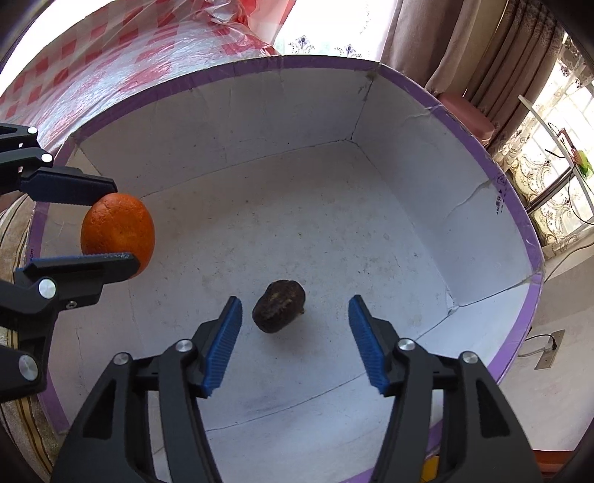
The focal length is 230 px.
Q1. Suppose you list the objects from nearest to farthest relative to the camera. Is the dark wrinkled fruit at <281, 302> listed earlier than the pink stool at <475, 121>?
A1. Yes.

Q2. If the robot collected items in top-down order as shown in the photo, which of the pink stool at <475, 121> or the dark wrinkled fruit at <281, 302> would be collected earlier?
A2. The pink stool.

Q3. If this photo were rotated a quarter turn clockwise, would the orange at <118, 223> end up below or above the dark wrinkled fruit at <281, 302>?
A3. Above.

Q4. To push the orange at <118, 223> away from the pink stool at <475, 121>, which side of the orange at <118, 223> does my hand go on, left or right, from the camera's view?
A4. Right.

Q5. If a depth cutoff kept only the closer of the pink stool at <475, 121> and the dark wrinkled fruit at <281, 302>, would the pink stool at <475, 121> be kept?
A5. No.

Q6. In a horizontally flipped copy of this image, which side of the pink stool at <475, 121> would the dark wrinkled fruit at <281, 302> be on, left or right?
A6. Right.

